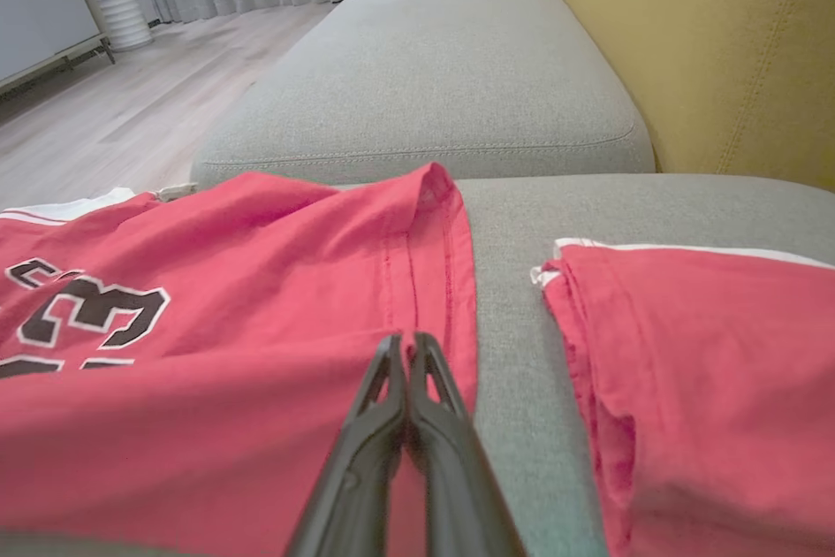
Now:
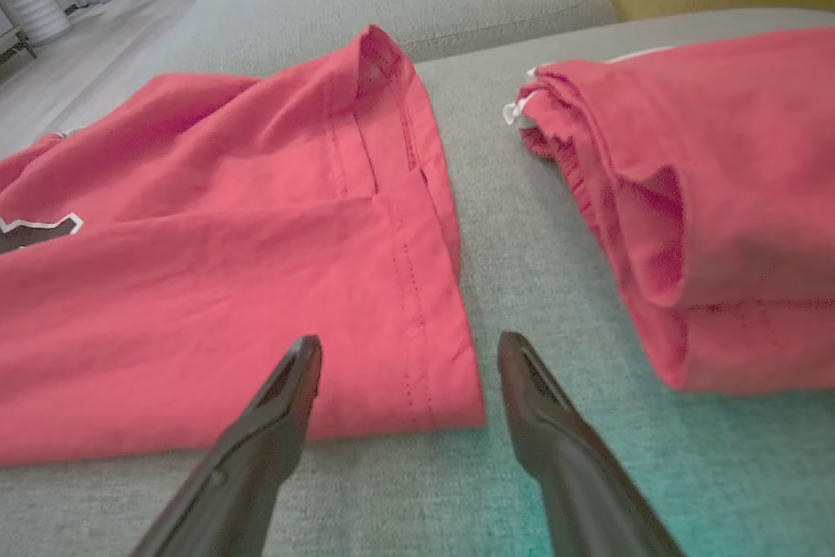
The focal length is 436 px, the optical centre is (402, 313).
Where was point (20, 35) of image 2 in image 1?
[104, 41]
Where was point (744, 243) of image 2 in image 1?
[673, 488]
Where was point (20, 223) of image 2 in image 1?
[116, 287]
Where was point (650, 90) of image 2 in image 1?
[641, 318]
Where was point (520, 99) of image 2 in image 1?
[545, 271]
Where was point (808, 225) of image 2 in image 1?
[717, 486]
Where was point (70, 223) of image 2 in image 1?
[158, 296]
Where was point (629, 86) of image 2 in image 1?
[625, 310]
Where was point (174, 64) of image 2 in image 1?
[251, 127]
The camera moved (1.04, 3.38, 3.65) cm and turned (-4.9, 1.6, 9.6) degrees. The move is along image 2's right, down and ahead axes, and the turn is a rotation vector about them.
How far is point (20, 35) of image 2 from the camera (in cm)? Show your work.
Same point in image 1: (104, 41)
Lens distortion: too large to triangulate
Depth by eye ≈ 221.4 cm
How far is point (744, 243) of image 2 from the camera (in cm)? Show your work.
Same point in image 1: (673, 488)
Lens distortion: small
Without the rotation = (673, 488) rotated by (4.9, -1.6, -9.6) degrees = (671, 400)
Disparity in y = 400 − 243 = 157 px
Pixels from centre = 400 − 313 = 87 px
Depth = (focal length × move down − pixels from centre × move ahead) / disparity = (436 × 3.38 − 87 × 3.65) / 157 = (1473.68 − 317.55) / 157 = 1156.13 / 157 = 7.4 cm
